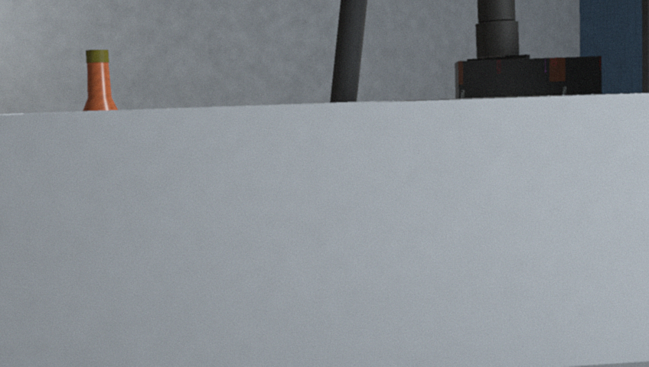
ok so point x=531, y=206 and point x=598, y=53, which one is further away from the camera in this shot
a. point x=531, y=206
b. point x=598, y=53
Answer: b.
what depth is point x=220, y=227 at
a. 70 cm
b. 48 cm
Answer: a.
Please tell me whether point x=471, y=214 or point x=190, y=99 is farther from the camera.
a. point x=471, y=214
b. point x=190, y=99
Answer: b.
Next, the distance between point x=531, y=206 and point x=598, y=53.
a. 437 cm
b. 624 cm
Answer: a.
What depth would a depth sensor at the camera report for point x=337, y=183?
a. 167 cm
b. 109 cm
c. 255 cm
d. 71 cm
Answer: d.
